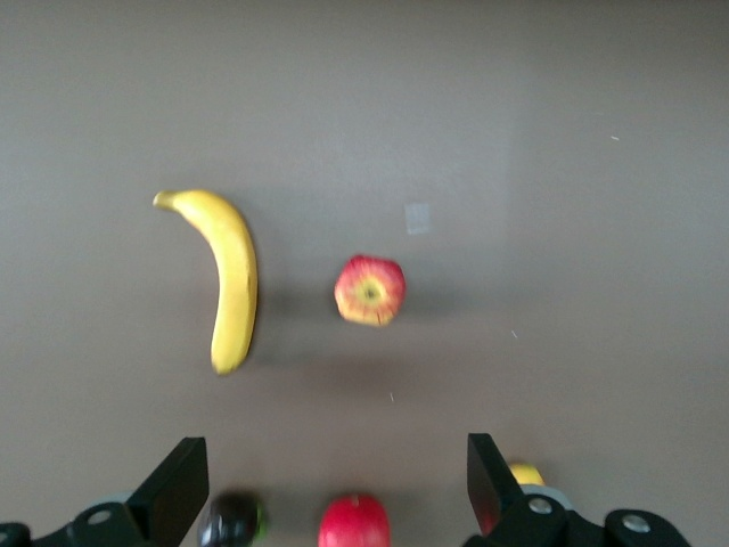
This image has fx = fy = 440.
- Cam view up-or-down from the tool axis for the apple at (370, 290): Up.
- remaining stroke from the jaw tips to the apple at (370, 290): 24 cm.
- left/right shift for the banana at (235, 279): 12 cm to the left.
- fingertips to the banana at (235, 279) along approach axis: 26 cm.
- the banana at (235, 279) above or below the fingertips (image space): Above.
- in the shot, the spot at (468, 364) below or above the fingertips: Above.
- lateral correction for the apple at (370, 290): Right.
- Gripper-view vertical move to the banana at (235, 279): Up.
